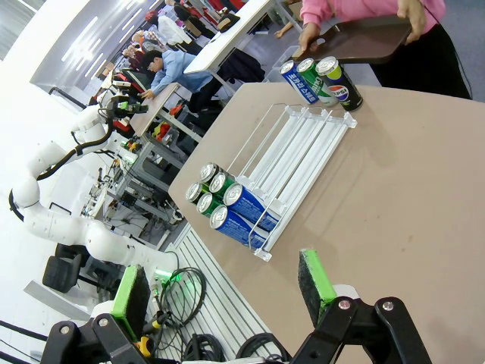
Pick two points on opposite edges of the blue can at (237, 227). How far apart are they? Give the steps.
True size: about 4.7 cm
Endpoints: (231, 237), (244, 218)
Size in the image = sqrt((244 - 231)^2 + (237 - 218)^2) = 23 px
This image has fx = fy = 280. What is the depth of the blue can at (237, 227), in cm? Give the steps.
Distance = focal length * true size / size in the image = 280 * 4.7 / 23 = 57.2 cm
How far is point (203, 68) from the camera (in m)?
1.905
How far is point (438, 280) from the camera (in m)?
0.319
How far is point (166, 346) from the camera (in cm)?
87.2
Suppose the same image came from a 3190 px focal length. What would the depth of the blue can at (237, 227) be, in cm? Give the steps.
Distance = focal length * true size / size in the image = 3190 * 4.7 / 23 = 651.9 cm
